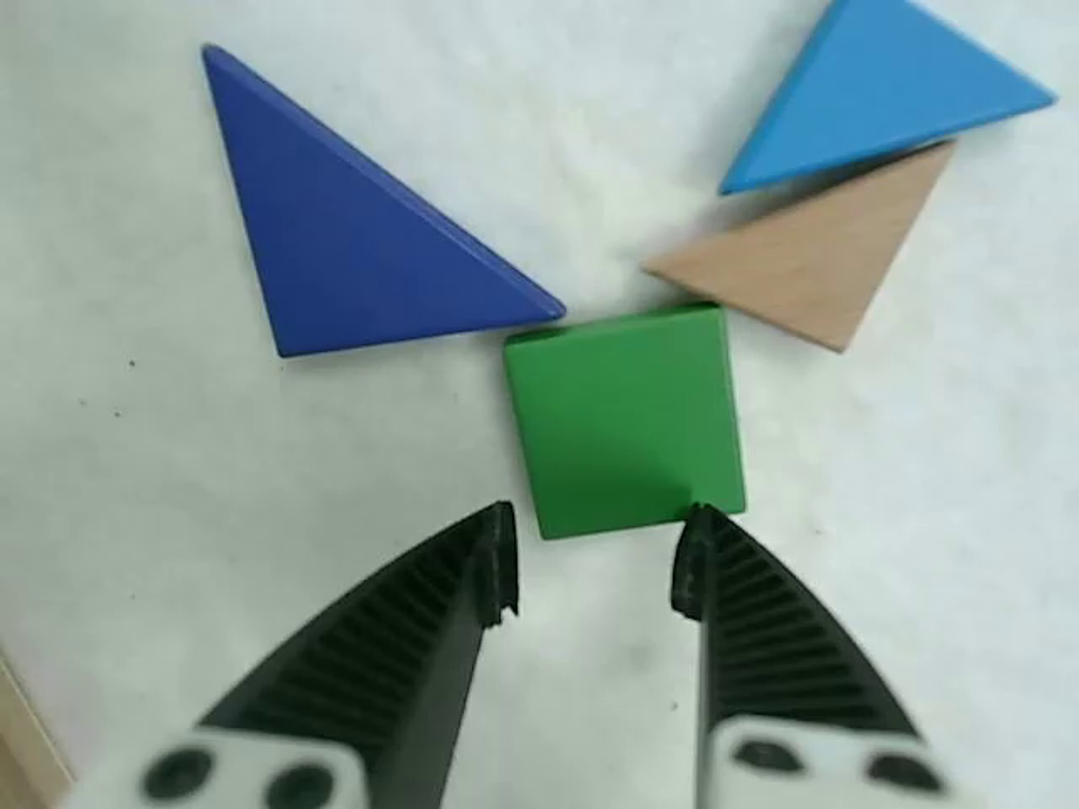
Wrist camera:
### I need the width of the green square. Use m. A rough figure will do.
0.03

